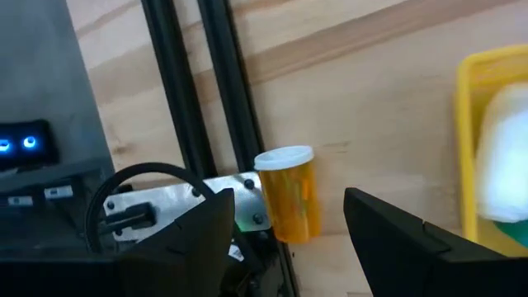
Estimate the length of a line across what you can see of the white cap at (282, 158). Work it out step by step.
Actual size ≈ 4.4 cm
Endpoints: (255, 164), (313, 152)
Apparent size = √((313 − 255)² + (164 − 152)²) = 59 px
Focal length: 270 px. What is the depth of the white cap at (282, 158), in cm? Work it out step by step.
Depth = focal length × actual size ÷ apparent size = 270 × 4.4 ÷ 59 = 20.1 cm
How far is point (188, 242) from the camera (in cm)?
6.3
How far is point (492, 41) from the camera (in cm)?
17.0
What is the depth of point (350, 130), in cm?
21.0
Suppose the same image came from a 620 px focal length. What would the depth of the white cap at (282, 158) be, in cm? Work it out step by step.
Depth = focal length × actual size ÷ apparent size = 620 × 4.4 ÷ 59 = 46.2 cm
